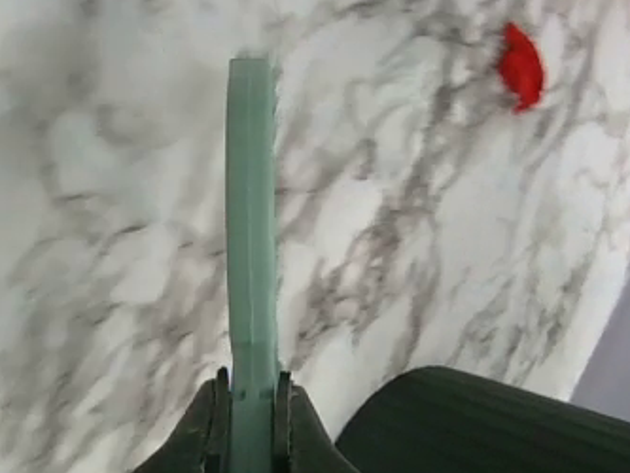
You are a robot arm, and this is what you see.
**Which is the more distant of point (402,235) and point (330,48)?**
Point (402,235).

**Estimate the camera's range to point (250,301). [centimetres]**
15.0 cm.

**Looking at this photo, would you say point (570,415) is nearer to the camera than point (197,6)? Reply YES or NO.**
NO.

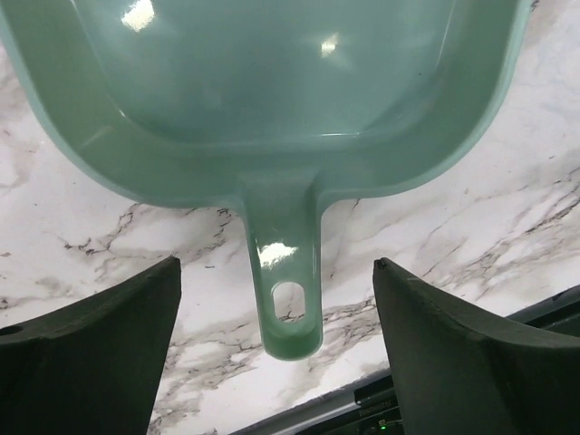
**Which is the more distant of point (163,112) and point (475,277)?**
Point (475,277).

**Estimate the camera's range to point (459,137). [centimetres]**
11.3 cm.

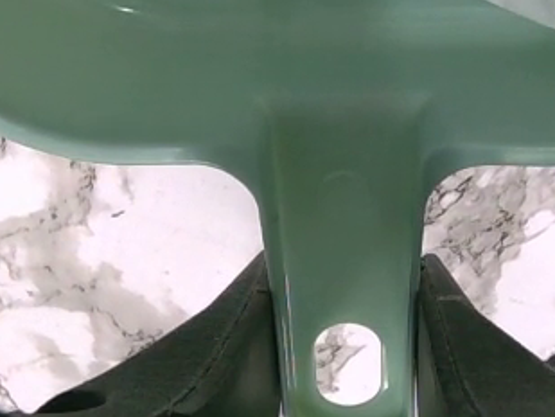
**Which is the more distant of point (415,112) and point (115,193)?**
Point (115,193).

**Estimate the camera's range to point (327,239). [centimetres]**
11.7 cm.

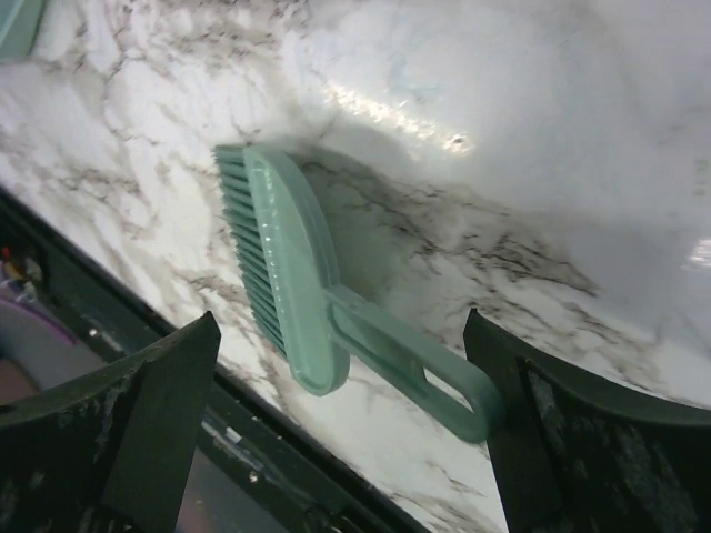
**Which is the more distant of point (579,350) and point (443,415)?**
Point (579,350).

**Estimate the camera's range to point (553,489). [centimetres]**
8.3 cm.

